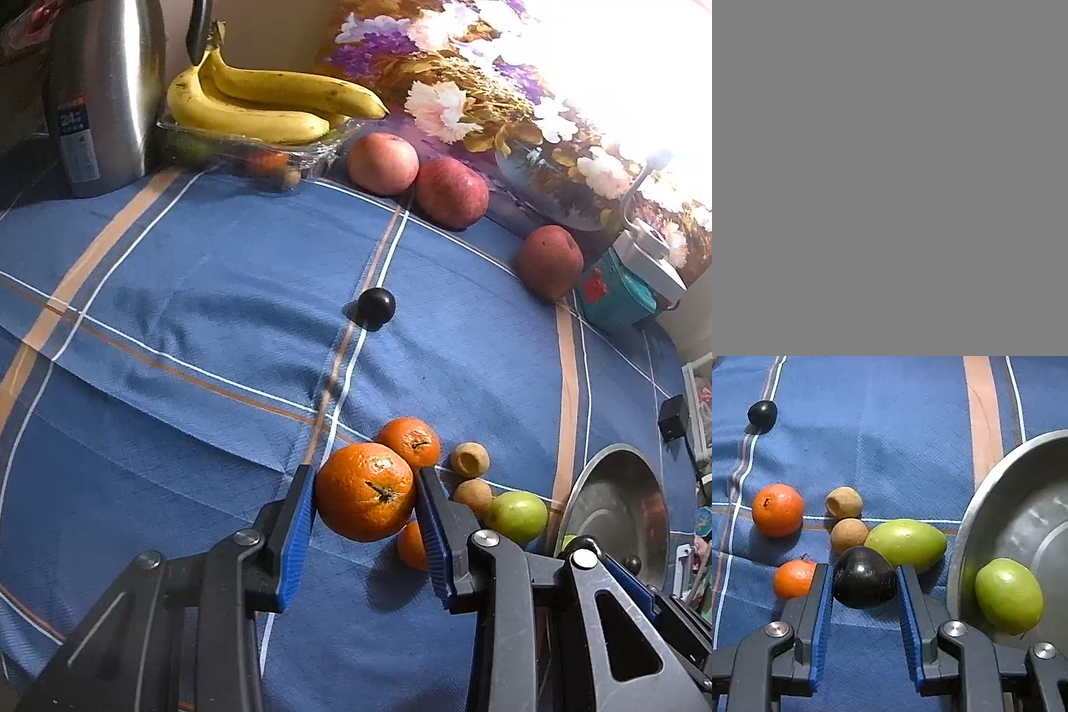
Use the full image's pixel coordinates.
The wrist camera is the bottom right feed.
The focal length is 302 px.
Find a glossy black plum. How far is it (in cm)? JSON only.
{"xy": [864, 577], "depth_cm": 11.6}
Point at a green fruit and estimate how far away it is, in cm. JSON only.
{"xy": [1009, 595], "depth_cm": 15.2}
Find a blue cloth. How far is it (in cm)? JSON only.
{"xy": [872, 413], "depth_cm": 25.4}
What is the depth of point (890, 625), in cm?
19.0
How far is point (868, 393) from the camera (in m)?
0.265
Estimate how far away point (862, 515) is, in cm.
22.4
